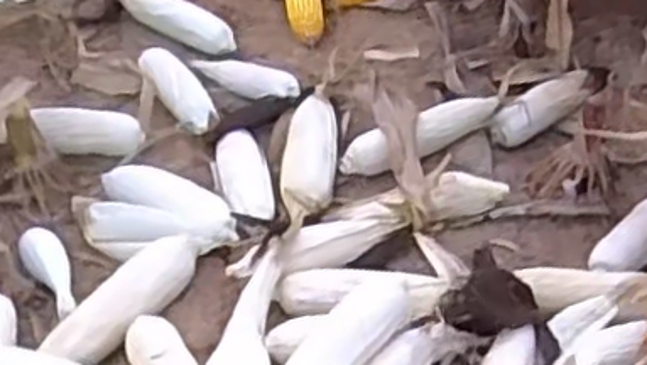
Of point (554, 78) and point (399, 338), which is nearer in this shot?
point (399, 338)

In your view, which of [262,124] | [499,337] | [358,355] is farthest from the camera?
[262,124]

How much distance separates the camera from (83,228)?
122.4cm

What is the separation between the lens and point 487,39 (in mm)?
1525

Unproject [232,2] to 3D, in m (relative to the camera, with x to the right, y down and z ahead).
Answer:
(-0.141, -0.280, 1.612)

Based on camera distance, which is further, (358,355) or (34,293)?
(34,293)

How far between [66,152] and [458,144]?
49.3cm

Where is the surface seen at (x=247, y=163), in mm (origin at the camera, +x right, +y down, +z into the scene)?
(-92, -24, 1278)

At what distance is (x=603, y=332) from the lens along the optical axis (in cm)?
102.5

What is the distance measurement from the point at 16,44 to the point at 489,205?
2.423 feet

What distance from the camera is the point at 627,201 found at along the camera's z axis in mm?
1319

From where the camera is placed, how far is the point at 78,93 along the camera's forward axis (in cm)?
145.8

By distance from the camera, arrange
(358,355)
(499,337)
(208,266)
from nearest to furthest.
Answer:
(358,355) < (499,337) < (208,266)

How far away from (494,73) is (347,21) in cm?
25.5

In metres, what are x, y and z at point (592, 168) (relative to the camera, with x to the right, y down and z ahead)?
(0.323, -0.017, 1.221)

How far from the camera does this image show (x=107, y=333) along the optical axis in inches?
40.76

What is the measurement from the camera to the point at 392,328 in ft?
3.18

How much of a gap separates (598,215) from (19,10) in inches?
34.16

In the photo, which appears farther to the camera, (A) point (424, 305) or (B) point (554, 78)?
(B) point (554, 78)

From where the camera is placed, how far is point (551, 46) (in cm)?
141.3

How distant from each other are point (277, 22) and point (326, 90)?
0.22 m

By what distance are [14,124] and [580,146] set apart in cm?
67.0

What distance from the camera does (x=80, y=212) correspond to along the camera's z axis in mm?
1229
